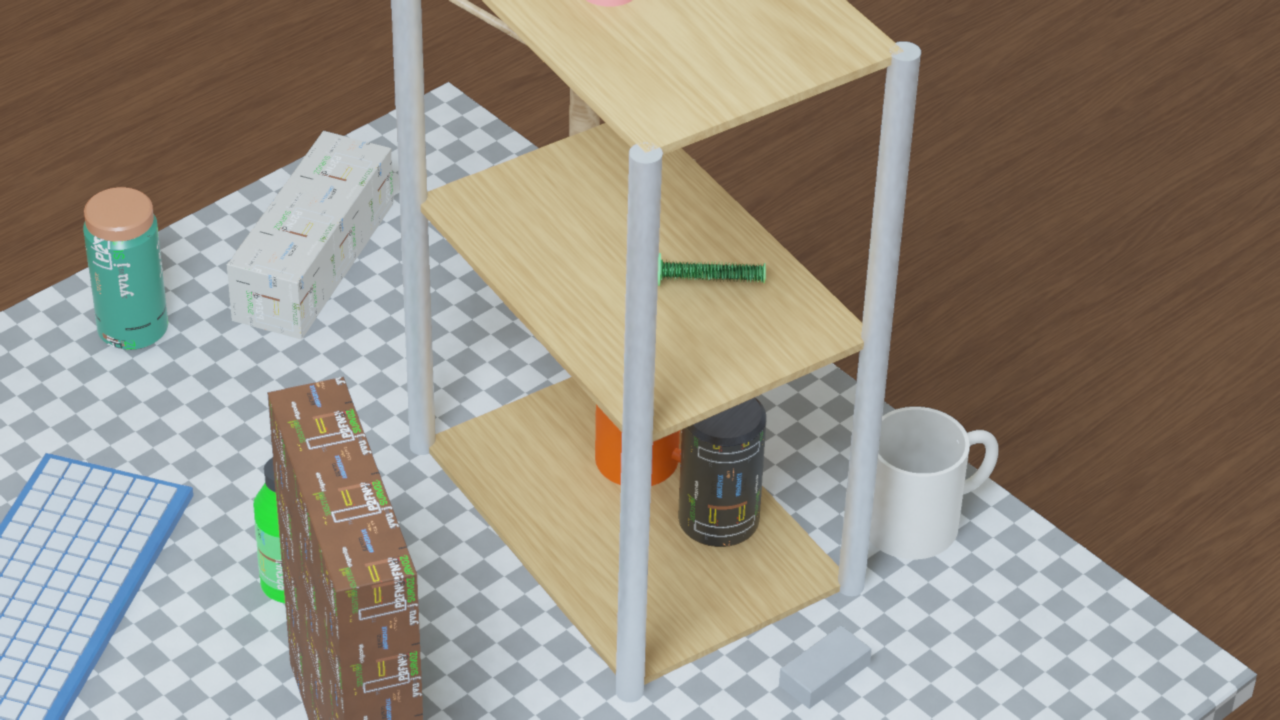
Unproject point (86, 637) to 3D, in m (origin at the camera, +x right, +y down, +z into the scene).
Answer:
(-0.426, 0.214, 2.340)

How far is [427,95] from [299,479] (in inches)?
33.69

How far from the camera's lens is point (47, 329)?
2622 millimetres

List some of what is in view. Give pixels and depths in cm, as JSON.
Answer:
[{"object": "mug", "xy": [923, 481], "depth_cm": 238.4}, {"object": "box", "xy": [310, 235], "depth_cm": 262.0}]

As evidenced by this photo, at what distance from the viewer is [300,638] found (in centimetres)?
225.0

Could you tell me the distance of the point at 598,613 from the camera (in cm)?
238.3

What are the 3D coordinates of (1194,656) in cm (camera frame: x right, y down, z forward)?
(43.3, 23.2, 237.4)

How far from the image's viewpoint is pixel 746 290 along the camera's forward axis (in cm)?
227.3

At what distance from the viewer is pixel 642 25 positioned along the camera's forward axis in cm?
207.5

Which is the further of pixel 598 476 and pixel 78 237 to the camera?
pixel 78 237

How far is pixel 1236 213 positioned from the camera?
3752 millimetres

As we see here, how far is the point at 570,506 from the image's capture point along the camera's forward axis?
2469 mm

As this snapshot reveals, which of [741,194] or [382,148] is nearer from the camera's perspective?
[382,148]

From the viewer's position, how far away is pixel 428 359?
245.0cm

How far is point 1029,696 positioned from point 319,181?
2.592 ft

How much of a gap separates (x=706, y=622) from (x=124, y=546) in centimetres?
46.6

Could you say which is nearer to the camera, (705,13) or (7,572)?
(705,13)

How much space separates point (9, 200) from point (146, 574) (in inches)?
55.65
